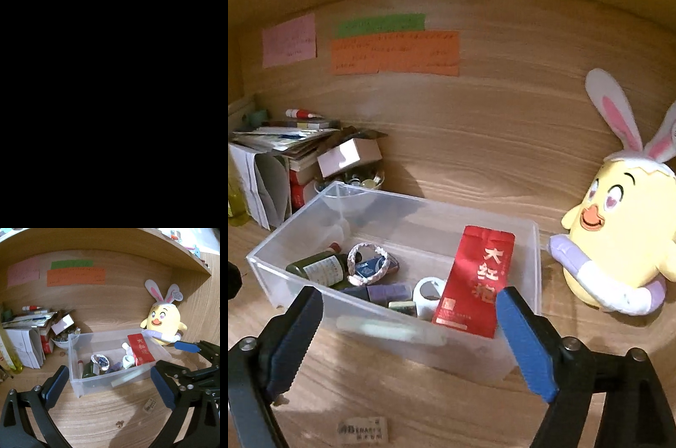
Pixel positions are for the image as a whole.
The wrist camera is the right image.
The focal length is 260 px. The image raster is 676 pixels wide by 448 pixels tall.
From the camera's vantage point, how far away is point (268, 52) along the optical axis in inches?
12.66

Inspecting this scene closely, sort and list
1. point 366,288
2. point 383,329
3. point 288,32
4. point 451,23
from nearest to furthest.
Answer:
1. point 383,329
2. point 366,288
3. point 451,23
4. point 288,32

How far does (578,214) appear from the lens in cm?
29.2

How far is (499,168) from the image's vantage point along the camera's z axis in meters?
0.364

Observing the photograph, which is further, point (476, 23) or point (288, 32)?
point (288, 32)

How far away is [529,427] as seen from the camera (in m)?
0.166

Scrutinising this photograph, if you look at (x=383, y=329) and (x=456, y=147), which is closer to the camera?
(x=383, y=329)

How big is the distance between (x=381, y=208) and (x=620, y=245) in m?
0.274

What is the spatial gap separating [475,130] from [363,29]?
0.226 metres

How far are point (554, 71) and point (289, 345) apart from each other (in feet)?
1.183

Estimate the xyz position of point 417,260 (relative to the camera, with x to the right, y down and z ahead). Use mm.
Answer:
(-43, 46, 322)

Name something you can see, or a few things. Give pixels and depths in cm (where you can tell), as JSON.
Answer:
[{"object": "dark green bottle", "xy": [322, 268], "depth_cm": 22.8}, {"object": "white braided hair tie", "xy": [366, 266]}, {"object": "clear plastic bin", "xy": [475, 351]}, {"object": "red tea packet", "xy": [475, 281], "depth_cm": 23.9}, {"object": "eraser", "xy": [364, 431], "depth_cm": 14.2}]

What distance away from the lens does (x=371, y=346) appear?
21.8cm

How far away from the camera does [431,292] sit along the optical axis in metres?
0.259

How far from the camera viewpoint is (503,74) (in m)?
0.291

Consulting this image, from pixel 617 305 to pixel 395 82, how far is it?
0.384m

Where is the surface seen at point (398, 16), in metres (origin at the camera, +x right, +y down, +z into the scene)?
(-0.059, -0.287, 0.268)

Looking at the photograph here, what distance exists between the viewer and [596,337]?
24.3cm
